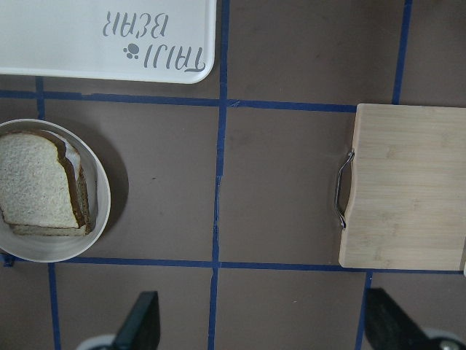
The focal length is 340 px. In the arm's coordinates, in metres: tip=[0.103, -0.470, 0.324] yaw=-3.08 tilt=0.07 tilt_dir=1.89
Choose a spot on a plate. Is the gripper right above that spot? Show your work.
Plate: at (103, 211)
Where the gripper would land: (239, 180)
Offset right in the image ≈ -0.193 m
Offset up in the image ≈ -0.040 m
Image right, in the arm's axes = (cos(yaw), sin(yaw)) = (cos(-3.08), sin(-3.08)) = (-0.998, -0.062)
Image up, in the arm's axes = (-sin(yaw), cos(yaw)) = (0.062, -0.998)
Move = offset right · image right + offset up · image up = -0.193 · (-0.998, -0.062) + (-0.040) · (0.062, -0.998) = (0.190, 0.052) m
Goal = tip + move = (0.103, -0.470) + (0.190, 0.052) = (0.293, -0.418) m
Distance to move = √(0.190² + 0.052²) = 0.197 m
Lined up (within 0.02 m)? 0.197 ≥ 0.02, so no
